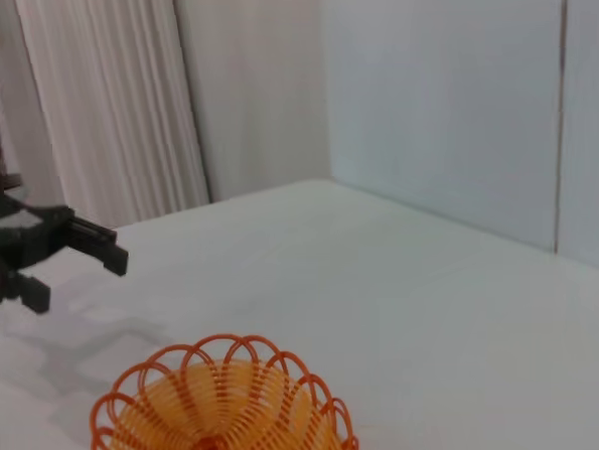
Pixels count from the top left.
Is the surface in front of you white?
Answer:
Yes, it's white.
Distance of pixel (491, 377) relative to pixel (56, 25)? I need it in cm. Digits only.
Answer:
153.9
Work out which of pixel (338, 94) and pixel (225, 366) is closer to the camera.
Answer:
pixel (225, 366)
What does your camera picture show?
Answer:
An orange woven basket with a looped rim sits on a white surface, with a dark gripper at the left and a curtain and pale panels behind.
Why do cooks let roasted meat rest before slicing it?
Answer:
Resting helps the meat hold on to its juices when it is cut.
how far pixel (550, 375) from the basket at pixel (223, 410)
I need it in cm. Digits only.
Answer:
21.2
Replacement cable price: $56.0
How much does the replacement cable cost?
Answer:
$56.0
What distance separates the basket at pixel (223, 410) from the camera? I need it in cm. Digits only.
Answer:
38.2
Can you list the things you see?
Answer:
Woven basket, dark gripper, white table, curtain, pale panels
